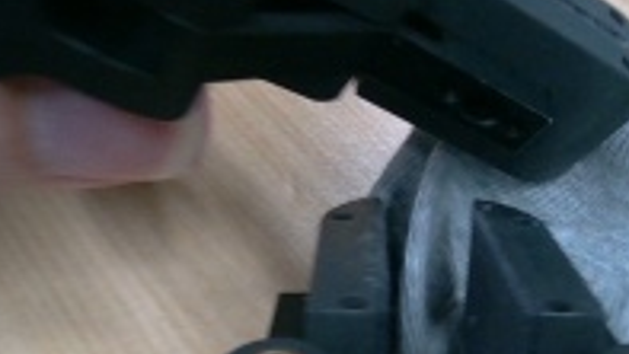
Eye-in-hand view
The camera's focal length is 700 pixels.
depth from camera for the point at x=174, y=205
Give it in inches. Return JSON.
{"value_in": 5.6}
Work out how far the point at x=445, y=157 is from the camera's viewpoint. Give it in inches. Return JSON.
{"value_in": 3.8}
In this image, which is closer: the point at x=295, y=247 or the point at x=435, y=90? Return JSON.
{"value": "point at x=435, y=90"}
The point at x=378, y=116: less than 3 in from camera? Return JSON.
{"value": false}
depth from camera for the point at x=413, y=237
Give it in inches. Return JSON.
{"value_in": 3.5}
